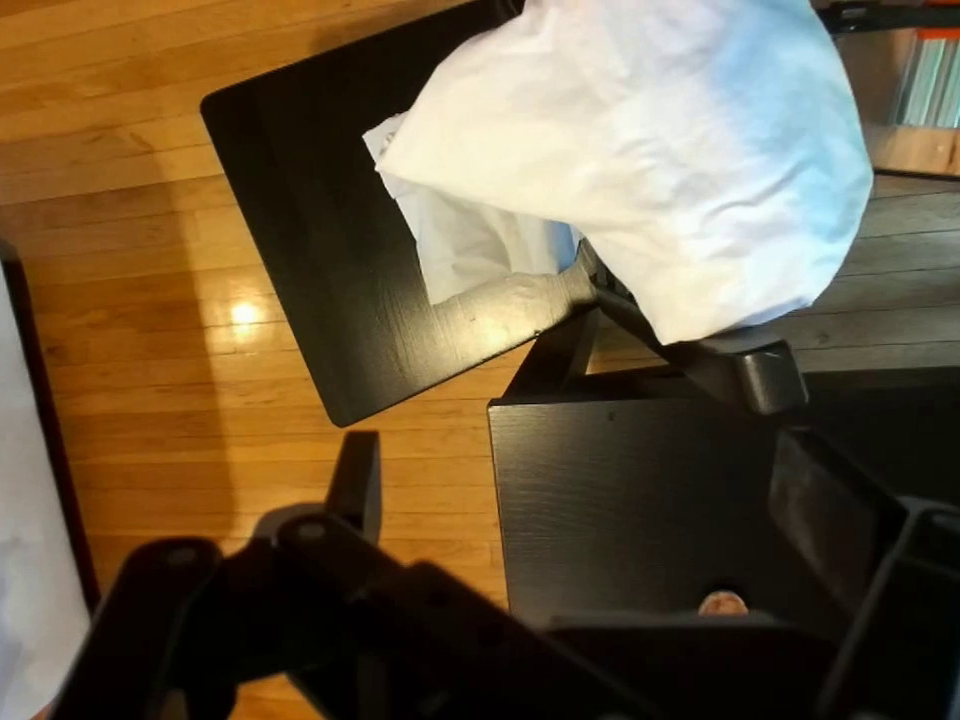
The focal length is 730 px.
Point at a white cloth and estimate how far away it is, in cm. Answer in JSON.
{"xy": [648, 150], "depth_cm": 37.8}
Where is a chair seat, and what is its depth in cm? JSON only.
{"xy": [388, 341], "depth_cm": 102.6}
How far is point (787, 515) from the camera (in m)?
0.15
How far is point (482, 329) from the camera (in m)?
0.99
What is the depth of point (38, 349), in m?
1.76
